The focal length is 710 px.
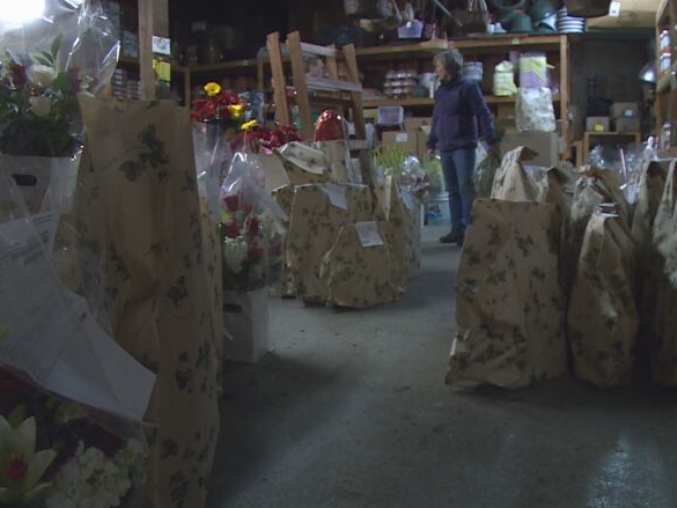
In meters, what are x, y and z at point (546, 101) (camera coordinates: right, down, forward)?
(1.94, -1.42, 6.60)

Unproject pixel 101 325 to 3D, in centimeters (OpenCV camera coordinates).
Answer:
(-29, 9, 87)

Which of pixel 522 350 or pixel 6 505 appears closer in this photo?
pixel 6 505

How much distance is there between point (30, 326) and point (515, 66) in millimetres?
6993

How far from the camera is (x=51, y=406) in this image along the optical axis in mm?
779

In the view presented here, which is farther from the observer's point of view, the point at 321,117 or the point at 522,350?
the point at 321,117

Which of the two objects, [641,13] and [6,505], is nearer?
[6,505]

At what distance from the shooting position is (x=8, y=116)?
1.14 metres

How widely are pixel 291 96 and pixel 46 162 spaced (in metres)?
3.04

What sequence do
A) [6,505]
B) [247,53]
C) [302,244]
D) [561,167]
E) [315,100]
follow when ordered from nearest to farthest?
[6,505], [561,167], [302,244], [315,100], [247,53]

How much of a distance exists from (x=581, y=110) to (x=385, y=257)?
6.04 metres

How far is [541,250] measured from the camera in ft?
6.42

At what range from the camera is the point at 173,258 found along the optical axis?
3.38ft

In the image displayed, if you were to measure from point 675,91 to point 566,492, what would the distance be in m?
3.70

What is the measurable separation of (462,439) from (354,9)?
3.43 m

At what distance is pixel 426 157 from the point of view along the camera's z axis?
6255mm

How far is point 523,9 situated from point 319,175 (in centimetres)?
499

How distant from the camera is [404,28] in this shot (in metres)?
6.92

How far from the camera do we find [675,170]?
2.05m

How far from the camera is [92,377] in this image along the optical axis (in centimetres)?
74

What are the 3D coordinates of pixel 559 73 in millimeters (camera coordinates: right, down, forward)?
(2226, -1818, 7154)

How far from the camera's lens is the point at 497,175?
259 centimetres

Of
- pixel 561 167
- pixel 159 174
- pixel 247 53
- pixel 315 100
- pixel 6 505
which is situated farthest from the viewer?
pixel 247 53
